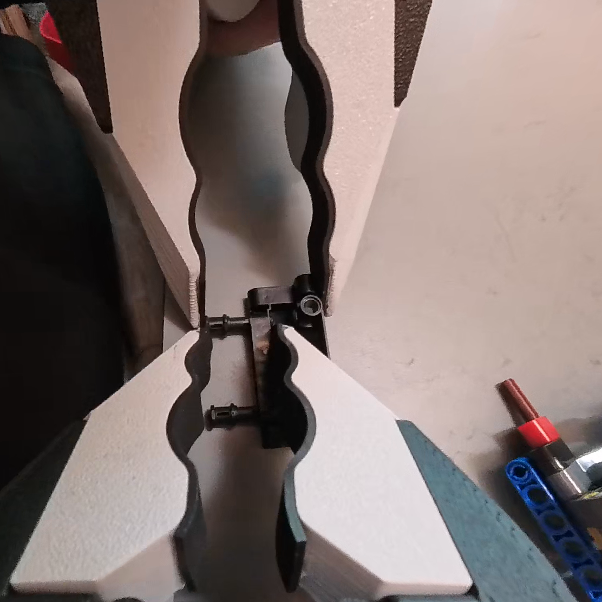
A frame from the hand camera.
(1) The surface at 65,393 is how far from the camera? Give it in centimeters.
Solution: Estimated at 13.6 cm.
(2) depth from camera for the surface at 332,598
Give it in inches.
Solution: Its depth is about 2.5 in.
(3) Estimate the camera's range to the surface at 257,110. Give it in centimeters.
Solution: 20.1 cm or so.
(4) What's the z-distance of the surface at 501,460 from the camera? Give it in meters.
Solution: It's roughly 0.154 m from the lens.
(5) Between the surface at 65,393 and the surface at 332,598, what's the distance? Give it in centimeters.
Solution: roughly 11.2 cm
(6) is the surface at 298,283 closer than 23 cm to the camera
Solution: Yes.
